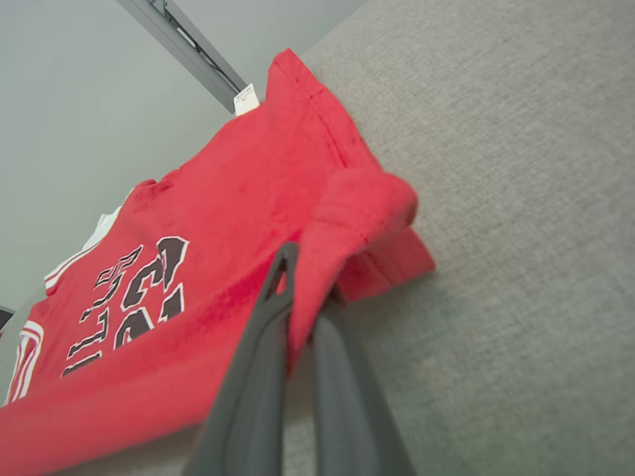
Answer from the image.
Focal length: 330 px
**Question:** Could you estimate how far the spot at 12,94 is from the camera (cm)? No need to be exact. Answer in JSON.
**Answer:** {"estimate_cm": 55}

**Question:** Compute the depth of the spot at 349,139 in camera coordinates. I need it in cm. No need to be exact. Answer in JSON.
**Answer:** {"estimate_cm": 18}

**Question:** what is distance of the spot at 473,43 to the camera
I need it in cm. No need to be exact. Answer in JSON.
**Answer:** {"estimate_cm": 18}

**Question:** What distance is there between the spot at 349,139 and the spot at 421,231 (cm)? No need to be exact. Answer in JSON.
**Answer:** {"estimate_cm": 7}

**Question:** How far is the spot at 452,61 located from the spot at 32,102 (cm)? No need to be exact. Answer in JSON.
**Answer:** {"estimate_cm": 73}

